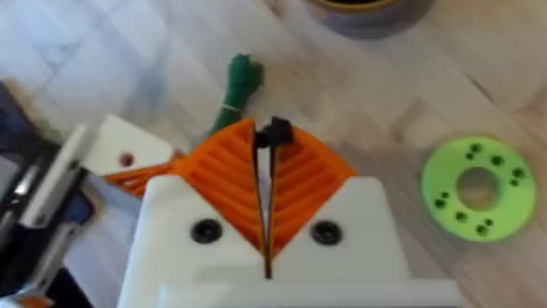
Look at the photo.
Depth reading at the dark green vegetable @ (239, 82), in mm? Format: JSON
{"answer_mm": 420}
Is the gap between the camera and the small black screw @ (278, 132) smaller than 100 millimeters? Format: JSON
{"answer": false}
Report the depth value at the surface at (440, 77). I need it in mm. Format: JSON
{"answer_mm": 417}
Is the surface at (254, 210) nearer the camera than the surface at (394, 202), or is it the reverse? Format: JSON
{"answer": "surface at (254, 210)"}
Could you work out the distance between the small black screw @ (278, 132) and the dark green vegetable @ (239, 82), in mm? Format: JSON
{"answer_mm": 249}
